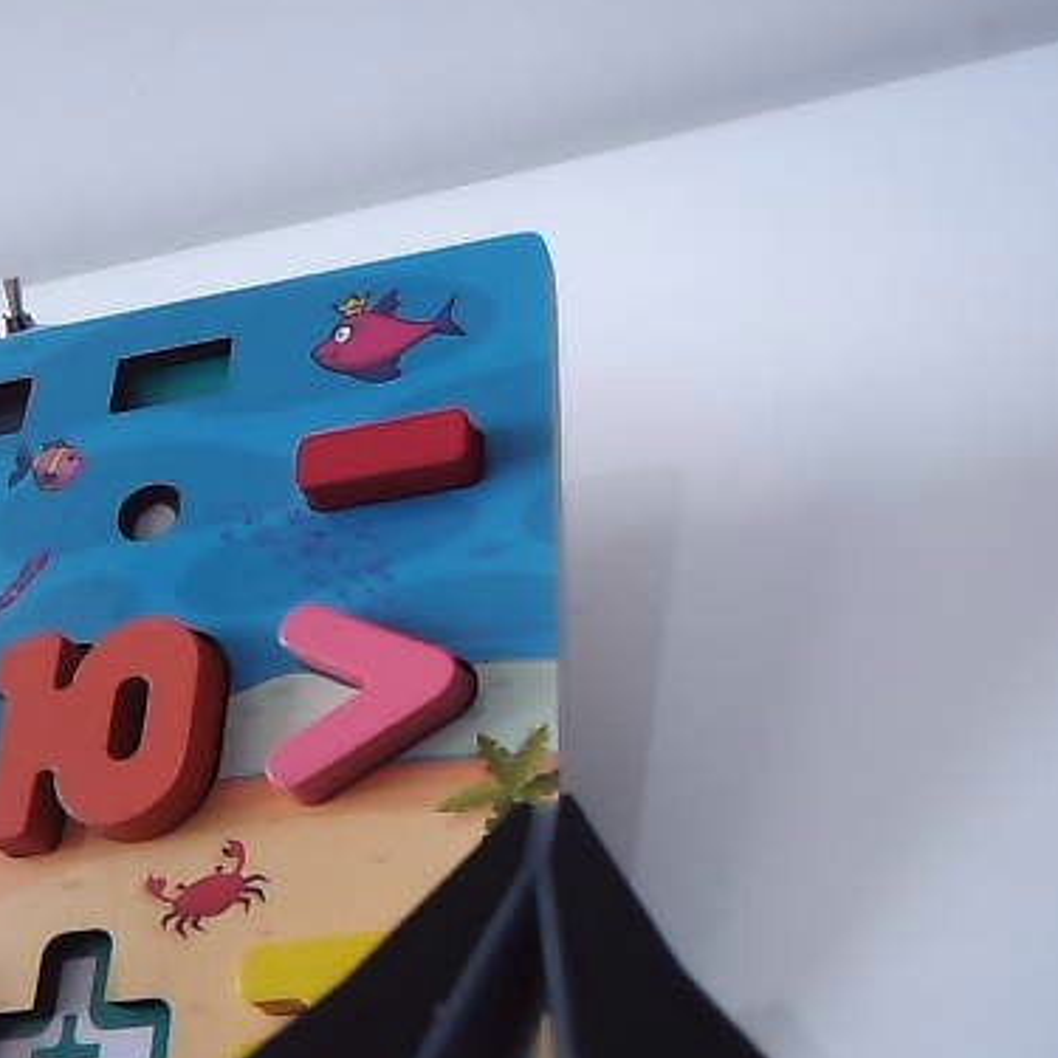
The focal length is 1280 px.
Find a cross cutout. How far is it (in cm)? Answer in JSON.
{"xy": [80, 1039], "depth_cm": 19.9}
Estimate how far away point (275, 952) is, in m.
0.187
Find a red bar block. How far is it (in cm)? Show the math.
Location: (424, 452)
Opposite edges: (296, 476), (482, 441)
Span in pixels = √((482 − 296)² + (476 − 441)²) = 189 px
Actual span ≈ 3.4 cm
Depth = focal length × actual span / span in pixels = 1280 × 3.4 / 189 = 23.0 cm
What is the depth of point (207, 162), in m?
0.544
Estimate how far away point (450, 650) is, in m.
0.206
